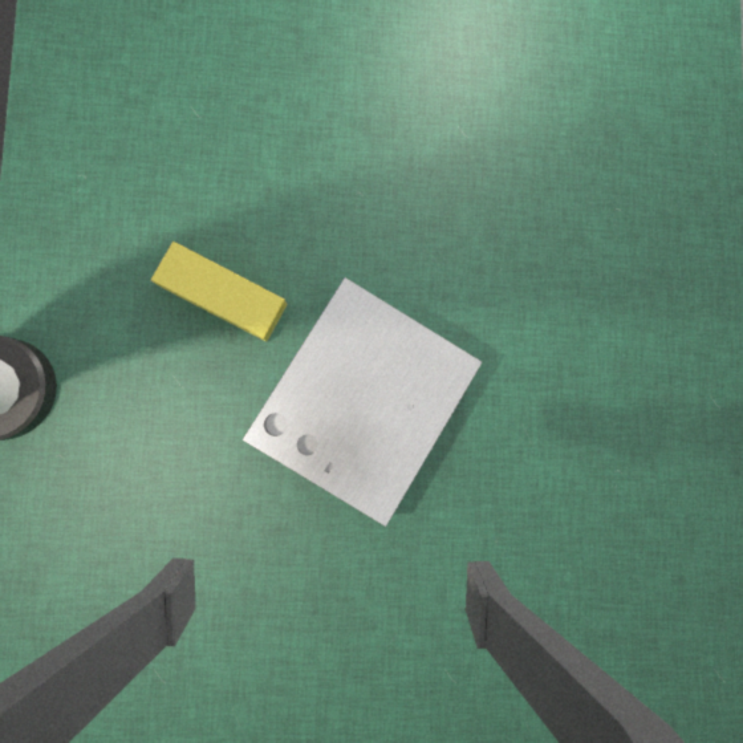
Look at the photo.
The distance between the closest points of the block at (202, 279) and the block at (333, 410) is 3.4 cm.
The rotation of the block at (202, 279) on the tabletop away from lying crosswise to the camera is 27°.
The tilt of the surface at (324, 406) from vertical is 90°.
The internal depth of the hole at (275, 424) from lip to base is 1.4 cm.
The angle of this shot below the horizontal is 84°.
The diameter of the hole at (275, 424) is 1.9 cm.
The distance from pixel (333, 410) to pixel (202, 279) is 16.2 cm.
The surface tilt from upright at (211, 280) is 90°.
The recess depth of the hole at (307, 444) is 1.1 cm.
